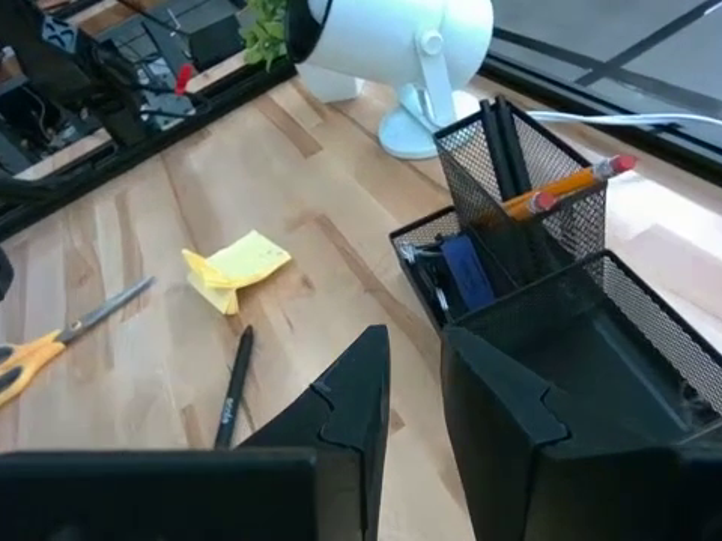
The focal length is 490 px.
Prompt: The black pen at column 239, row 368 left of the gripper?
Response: Yes

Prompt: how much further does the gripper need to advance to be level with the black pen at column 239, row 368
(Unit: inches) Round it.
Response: 8 in or so.

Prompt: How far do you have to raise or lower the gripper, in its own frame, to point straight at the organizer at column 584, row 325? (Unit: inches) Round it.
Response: Shift 3 in down.

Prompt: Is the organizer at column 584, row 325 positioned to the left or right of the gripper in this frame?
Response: I'm going with right.

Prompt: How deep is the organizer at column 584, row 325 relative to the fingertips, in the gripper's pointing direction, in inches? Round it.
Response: The organizer at column 584, row 325: 7 in.

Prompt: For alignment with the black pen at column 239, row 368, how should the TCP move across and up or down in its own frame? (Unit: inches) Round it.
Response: It's 4 in left and 5 in down.

